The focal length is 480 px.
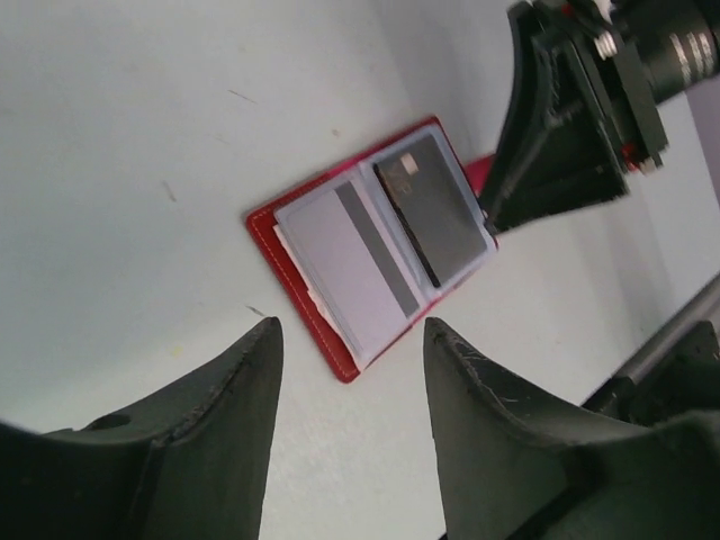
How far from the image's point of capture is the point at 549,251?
38.6 centimetres

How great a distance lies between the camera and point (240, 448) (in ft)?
0.306

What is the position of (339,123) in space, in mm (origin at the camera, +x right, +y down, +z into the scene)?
(-13, -87, 287)

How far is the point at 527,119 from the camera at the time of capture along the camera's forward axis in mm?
281

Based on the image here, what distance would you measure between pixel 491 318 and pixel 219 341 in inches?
7.51

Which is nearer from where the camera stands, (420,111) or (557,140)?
(557,140)

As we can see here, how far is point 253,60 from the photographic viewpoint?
260mm

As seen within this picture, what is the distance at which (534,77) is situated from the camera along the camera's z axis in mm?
267

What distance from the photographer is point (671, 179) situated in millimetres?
530

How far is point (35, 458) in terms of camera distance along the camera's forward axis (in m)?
0.040

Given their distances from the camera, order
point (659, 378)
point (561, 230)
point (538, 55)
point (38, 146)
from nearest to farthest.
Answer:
point (38, 146) → point (538, 55) → point (561, 230) → point (659, 378)

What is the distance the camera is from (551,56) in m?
0.219

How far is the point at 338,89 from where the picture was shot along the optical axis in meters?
0.290

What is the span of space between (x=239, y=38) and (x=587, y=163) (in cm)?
19.9

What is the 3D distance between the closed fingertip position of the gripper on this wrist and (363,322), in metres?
0.128

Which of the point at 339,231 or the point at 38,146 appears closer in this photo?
the point at 38,146

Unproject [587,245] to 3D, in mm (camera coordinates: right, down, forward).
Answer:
(197, -21, 418)

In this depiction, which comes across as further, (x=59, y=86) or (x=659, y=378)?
(x=659, y=378)

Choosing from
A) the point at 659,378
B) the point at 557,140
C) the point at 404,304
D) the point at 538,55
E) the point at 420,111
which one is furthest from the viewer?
the point at 659,378

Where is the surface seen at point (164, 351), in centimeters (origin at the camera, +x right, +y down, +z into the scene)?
(-8.8, 3.7, 21.6)

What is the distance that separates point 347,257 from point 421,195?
0.215 ft

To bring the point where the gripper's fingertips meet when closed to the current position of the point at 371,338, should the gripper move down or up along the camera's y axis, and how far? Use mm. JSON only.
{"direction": "down", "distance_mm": 21}

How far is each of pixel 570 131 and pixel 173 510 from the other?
0.250m

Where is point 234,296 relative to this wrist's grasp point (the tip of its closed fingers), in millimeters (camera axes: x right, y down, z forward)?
(-59, -5, 88)

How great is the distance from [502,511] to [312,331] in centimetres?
19.5

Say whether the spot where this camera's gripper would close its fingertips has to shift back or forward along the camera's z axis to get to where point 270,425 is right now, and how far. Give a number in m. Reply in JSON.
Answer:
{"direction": "back", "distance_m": 0.026}
